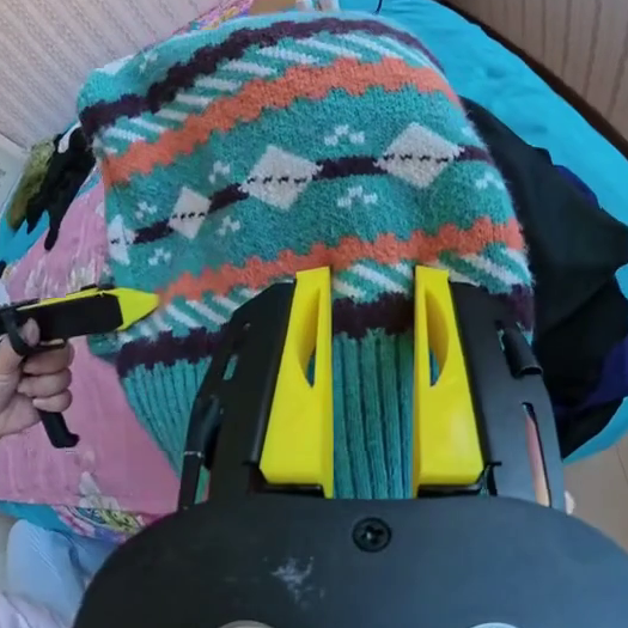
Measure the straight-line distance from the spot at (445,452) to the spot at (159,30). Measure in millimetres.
2102 millimetres
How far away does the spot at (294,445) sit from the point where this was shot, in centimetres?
7.0 centimetres
